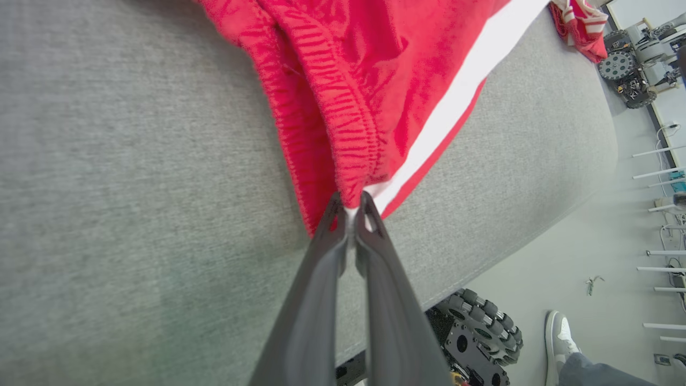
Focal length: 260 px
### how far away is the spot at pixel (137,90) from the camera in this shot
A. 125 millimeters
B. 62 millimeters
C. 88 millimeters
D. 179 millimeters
C

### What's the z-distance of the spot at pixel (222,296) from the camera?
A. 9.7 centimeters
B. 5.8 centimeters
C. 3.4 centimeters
A

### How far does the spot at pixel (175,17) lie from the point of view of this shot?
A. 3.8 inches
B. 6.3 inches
A

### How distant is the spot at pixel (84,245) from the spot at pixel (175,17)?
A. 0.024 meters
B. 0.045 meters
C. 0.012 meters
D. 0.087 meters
D

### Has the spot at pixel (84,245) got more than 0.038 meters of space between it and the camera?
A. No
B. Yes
B

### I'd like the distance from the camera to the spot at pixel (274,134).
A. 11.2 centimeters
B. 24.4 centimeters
A

